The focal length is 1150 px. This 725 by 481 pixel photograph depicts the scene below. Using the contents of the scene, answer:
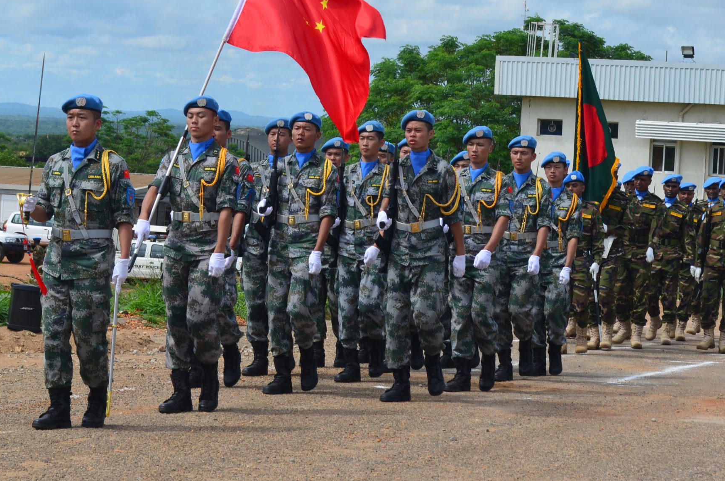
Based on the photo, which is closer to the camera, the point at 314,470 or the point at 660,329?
the point at 314,470

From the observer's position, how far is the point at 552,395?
952 cm

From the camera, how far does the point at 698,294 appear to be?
638 inches

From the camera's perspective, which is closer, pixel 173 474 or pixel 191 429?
pixel 173 474

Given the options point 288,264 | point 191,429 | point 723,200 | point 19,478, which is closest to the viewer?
point 19,478

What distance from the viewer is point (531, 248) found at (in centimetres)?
1039

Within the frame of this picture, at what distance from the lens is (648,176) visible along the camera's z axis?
1451 centimetres

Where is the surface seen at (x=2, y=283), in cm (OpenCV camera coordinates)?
(-623, 74, 2041)

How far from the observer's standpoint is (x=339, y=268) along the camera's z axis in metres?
10.00

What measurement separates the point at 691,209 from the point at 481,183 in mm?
6370

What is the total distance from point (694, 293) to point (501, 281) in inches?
245

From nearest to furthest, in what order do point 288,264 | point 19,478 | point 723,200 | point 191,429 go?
point 19,478, point 191,429, point 288,264, point 723,200

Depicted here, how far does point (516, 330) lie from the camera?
10473mm

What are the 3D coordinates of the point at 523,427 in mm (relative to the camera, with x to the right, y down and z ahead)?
(1111, 1285, 7933)

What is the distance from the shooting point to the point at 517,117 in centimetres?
4821

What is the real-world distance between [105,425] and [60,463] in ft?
3.92

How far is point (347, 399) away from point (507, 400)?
1276 millimetres

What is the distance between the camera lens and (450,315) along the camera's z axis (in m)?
11.0

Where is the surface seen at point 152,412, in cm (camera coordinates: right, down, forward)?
(-149, 122, 837)

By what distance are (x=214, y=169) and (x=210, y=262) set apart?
708 millimetres

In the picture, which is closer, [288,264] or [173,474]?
[173,474]

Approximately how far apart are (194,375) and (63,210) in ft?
5.86

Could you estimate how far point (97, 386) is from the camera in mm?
7740
